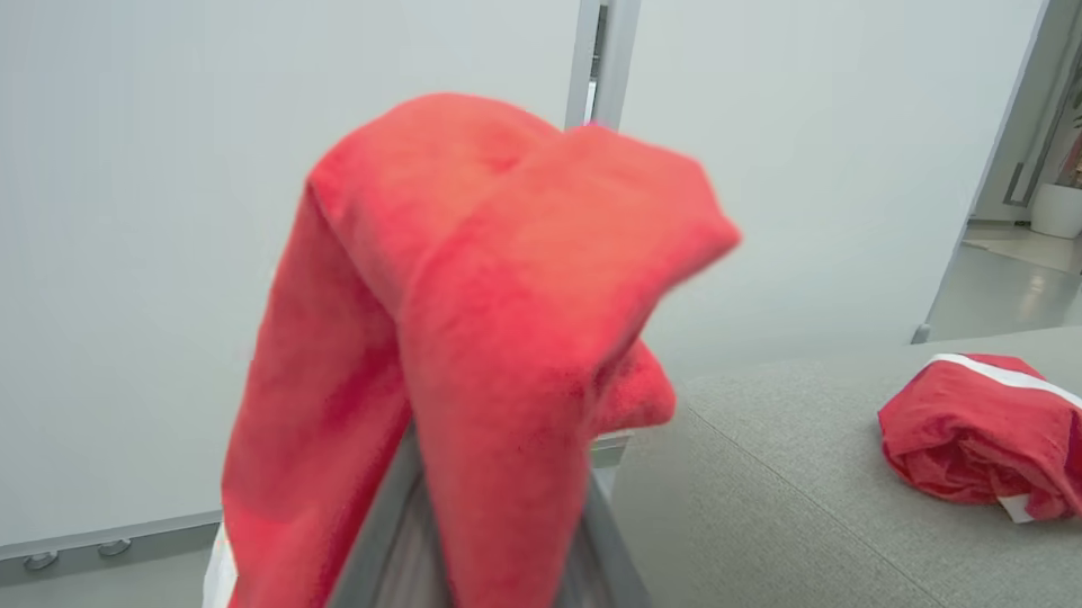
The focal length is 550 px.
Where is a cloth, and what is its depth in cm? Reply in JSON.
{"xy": [994, 438], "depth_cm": 38.1}
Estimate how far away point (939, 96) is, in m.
0.970
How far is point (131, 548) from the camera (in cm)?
79.6
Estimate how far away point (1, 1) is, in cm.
47.9
